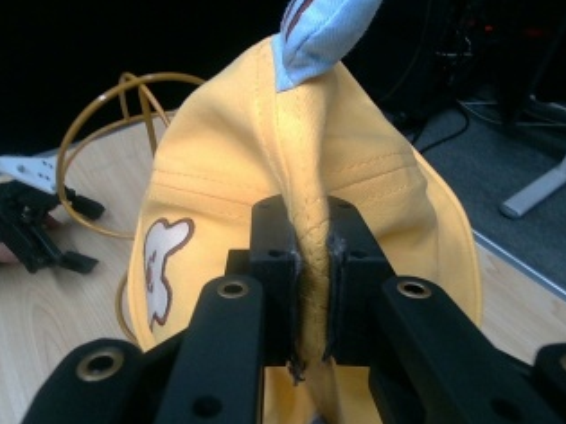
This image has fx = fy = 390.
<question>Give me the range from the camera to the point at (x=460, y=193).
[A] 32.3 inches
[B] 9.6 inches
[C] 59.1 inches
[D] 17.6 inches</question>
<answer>[C] 59.1 inches</answer>
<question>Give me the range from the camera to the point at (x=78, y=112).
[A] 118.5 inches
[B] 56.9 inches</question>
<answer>[B] 56.9 inches</answer>
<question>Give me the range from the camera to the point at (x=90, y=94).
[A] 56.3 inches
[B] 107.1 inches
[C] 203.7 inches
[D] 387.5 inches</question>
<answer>[A] 56.3 inches</answer>
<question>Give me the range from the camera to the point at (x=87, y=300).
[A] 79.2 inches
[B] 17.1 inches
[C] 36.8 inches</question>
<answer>[B] 17.1 inches</answer>
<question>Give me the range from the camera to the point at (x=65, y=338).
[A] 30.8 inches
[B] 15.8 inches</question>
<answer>[B] 15.8 inches</answer>
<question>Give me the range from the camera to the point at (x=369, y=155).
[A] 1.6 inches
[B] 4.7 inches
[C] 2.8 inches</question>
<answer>[B] 4.7 inches</answer>
